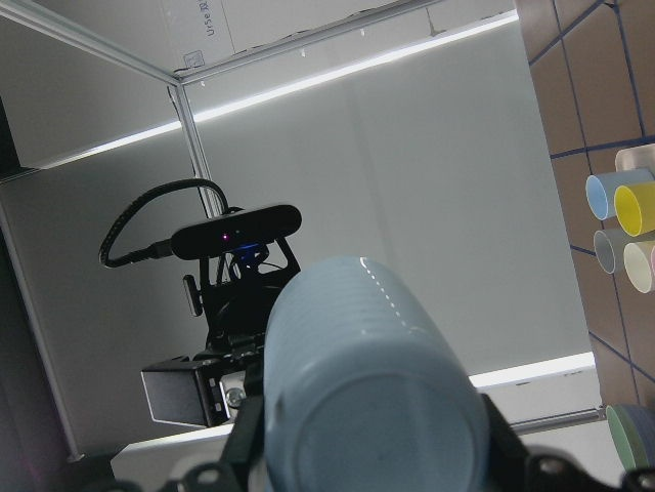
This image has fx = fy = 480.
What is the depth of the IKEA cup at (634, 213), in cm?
70.6
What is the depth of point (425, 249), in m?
2.408
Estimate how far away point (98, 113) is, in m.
2.487
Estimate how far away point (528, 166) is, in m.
2.274
